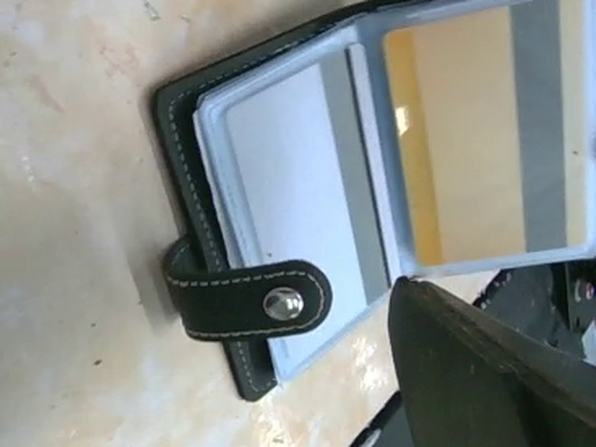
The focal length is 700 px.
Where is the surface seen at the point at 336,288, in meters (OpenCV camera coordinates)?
(0.012, 0.021, 0.229)

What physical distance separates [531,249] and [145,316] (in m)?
0.13

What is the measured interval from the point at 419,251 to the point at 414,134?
0.04m

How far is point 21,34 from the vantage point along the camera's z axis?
148 mm

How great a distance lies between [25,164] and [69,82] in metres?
0.02

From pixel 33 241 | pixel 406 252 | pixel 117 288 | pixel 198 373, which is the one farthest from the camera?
pixel 406 252

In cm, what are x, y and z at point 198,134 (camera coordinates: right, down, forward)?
(-2.6, -2.3, 18.0)

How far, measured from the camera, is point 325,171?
0.21 metres

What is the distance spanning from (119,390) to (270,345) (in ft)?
0.17

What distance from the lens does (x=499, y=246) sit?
246mm

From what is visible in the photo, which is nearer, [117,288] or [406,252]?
[117,288]

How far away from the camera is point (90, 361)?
6.83 inches

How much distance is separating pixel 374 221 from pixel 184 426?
89 millimetres

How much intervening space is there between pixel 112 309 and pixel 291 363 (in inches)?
2.64

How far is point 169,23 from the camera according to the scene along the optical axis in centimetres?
18.2

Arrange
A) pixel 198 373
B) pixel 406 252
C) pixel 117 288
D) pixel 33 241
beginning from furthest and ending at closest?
pixel 406 252 → pixel 198 373 → pixel 117 288 → pixel 33 241

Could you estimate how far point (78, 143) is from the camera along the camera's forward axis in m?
0.16

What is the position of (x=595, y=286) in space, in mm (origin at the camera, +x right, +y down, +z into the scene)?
(176, 38, 453)

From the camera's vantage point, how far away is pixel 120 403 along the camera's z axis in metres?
0.18

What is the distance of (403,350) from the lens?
14.7 cm

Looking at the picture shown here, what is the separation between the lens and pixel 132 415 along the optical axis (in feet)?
0.61

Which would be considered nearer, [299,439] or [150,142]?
[150,142]
